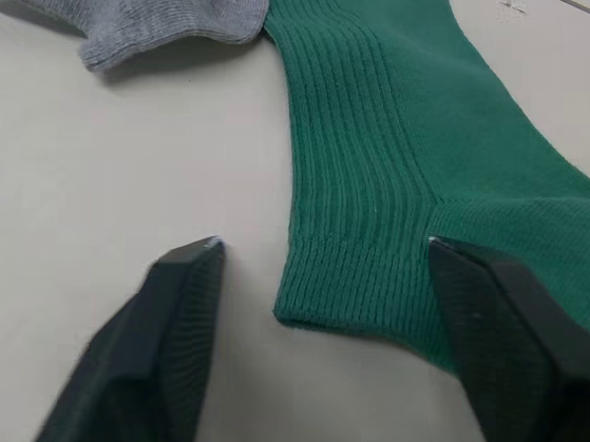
* **Distance (pixel (567, 263), the dark green sock at (399, 167)) (cm):** 5
* **measured depth of pixel (179, 246) (cm):** 10
* **larger camera distance pixel (479, 292) or pixel (115, 24):** pixel (115, 24)
